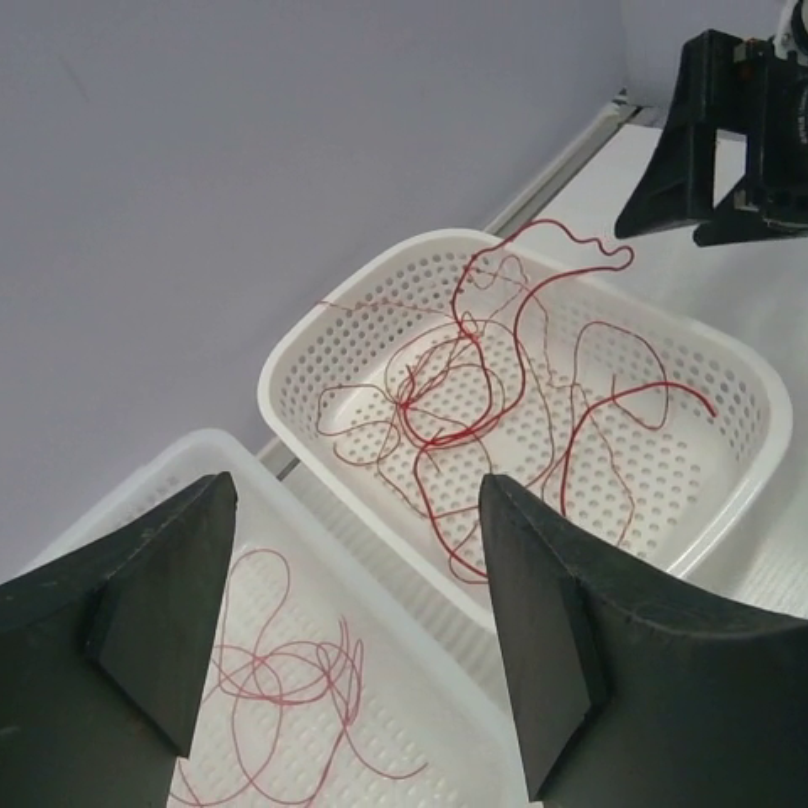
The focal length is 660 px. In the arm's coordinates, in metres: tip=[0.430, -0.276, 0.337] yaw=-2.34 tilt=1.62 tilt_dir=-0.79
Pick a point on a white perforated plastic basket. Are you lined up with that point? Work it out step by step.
White perforated plastic basket: at (697, 472)
Going straight down, the gripper lands at: (563, 792)
Offset right in the picture ≈ 0.127 m
Offset up in the picture ≈ 0.182 m
Picture right, in the arm's axes = (cos(yaw), sin(yaw)) = (cos(-2.34), sin(-2.34)) = (-0.696, -0.718)
Picture up, in the arm's axes = (-sin(yaw), cos(yaw)) = (0.718, -0.696)
Move = offset right · picture right + offset up · picture up = 0.127 · (-0.696, -0.718) + 0.182 · (0.718, -0.696) = (0.042, -0.218) m
New position = tip + move = (0.430, -0.276) + (0.042, -0.218) = (0.472, -0.494) m
Distance to move = √(0.042² + (-0.218)²) = 0.222 m
Lined up (within 0.02 m)? 0.222 ≥ 0.02, so no
